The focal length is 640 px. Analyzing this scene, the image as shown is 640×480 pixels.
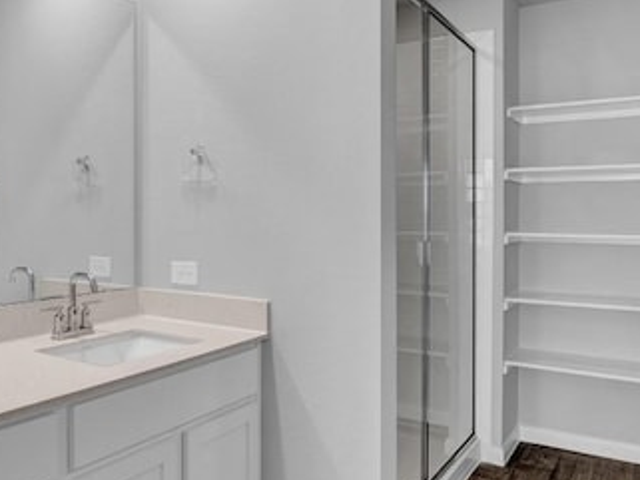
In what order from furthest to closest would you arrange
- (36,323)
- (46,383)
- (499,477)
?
(499,477) > (36,323) > (46,383)

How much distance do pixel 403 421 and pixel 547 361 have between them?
4.24ft

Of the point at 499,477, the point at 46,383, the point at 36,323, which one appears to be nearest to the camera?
the point at 46,383

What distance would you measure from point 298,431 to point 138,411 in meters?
0.65

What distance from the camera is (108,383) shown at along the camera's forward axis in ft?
5.06

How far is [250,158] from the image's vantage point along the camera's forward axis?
2.17 m

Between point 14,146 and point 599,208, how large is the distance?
3041mm

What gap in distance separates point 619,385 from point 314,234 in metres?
2.44

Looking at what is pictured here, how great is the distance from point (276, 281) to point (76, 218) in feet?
2.55

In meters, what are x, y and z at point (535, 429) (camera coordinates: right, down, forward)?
(1.22, 1.09, 3.92)

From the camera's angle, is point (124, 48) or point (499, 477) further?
point (499, 477)

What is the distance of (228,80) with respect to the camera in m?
2.20

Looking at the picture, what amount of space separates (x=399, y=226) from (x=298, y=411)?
2.80ft

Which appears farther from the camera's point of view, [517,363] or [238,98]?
[517,363]

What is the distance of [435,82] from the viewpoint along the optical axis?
2.97 m

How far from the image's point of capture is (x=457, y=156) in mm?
3311

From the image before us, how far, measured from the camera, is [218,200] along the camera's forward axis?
225cm

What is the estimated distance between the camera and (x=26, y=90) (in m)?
2.05

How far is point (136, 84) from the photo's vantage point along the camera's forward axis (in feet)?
7.98

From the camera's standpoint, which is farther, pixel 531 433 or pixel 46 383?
pixel 531 433

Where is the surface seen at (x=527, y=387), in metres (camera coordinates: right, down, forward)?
(1.19, 0.86, 3.94)

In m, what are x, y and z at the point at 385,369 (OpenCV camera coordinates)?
(0.19, 0.39, 2.01)

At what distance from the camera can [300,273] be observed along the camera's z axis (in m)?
2.10
